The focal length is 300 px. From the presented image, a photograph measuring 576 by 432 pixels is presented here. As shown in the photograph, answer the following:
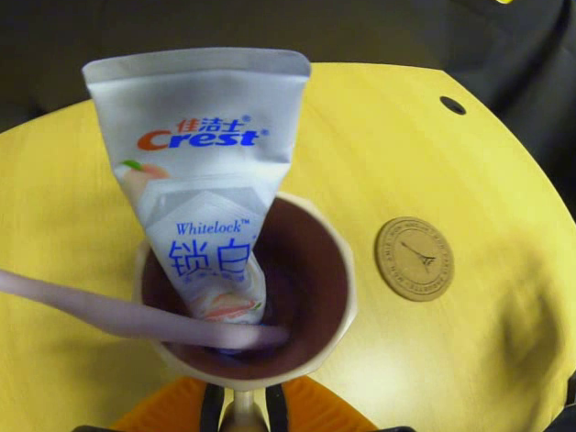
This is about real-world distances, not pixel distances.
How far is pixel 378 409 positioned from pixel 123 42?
1.555ft

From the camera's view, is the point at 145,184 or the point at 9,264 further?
the point at 9,264

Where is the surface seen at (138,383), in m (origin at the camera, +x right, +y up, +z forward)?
(-0.106, -0.141, 0.163)

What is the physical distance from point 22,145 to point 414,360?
51.3cm

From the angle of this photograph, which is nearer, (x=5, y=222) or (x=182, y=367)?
(x=182, y=367)

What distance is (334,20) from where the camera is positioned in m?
0.310

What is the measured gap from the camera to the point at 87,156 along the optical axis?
258 millimetres

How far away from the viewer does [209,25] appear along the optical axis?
0.848 feet

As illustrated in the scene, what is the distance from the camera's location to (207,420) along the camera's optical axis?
2.95 inches

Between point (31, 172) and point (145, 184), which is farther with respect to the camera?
point (31, 172)

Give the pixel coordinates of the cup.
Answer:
[313,293]

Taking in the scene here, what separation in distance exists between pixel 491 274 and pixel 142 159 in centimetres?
35.4

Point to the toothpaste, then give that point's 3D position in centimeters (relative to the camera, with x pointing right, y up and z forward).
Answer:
[197,163], at (-2.1, 1.4, 6.6)

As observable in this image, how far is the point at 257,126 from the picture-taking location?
65 millimetres

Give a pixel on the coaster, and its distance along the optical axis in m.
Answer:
(415, 260), 0.260 m

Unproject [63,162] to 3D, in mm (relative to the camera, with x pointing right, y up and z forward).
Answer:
(-241, 72, 248)

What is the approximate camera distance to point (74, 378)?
0.489ft

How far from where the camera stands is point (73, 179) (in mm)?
241

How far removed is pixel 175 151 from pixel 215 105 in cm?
1.5

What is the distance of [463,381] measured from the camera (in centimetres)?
20.5
